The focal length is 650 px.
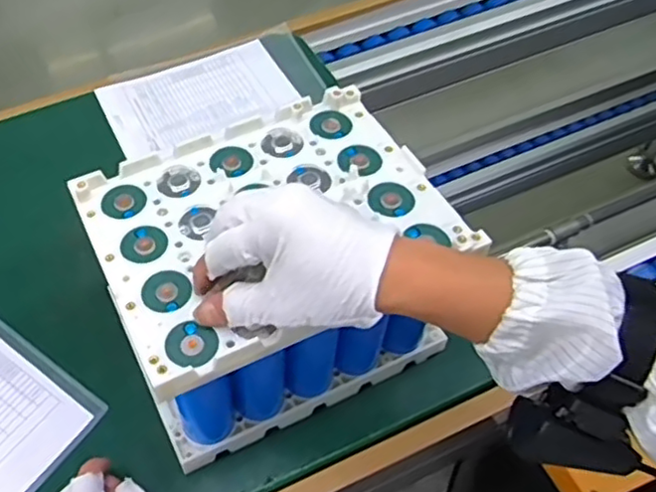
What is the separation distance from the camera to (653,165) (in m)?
1.923

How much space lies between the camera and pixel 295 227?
1.165 feet

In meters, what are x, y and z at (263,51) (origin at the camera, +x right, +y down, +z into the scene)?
(-0.080, -0.239, 0.795)

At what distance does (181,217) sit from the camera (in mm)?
447

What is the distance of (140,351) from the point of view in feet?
1.262

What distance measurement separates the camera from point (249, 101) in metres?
0.744

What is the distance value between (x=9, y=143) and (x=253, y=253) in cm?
47.3

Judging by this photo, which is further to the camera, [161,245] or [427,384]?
[427,384]

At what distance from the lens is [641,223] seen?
194.8 cm

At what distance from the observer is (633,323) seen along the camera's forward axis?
373 millimetres

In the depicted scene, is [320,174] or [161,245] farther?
[320,174]

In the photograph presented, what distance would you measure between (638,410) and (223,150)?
1.030ft

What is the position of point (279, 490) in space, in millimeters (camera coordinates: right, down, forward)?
(-38, 188, 496)

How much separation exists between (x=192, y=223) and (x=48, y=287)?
22.1 cm

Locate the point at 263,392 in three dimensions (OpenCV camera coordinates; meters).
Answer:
(-0.048, 0.108, 0.478)

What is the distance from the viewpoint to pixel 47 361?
53.1cm

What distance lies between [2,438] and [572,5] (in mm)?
956

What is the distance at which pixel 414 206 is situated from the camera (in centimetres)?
46.7

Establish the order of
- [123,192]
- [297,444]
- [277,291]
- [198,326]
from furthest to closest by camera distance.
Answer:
1. [297,444]
2. [123,192]
3. [198,326]
4. [277,291]

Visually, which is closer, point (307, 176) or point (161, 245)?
point (161, 245)

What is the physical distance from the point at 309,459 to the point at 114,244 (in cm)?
22.7

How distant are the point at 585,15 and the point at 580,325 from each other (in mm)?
825

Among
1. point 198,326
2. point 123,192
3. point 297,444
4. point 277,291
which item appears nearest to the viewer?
point 277,291
